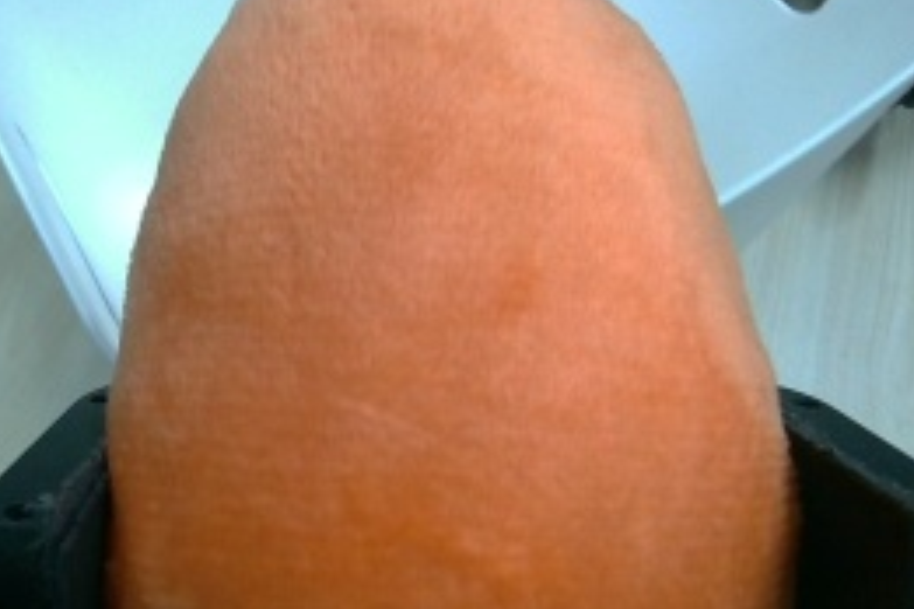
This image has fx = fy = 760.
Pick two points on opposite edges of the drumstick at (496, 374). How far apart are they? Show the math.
Actual size ≈ 6.4 cm
Endpoints: (117, 374), (772, 374)
Apparent size = 772 − 117 = 655 px
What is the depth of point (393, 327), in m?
0.064
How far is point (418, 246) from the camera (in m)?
0.065
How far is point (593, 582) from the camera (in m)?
0.063
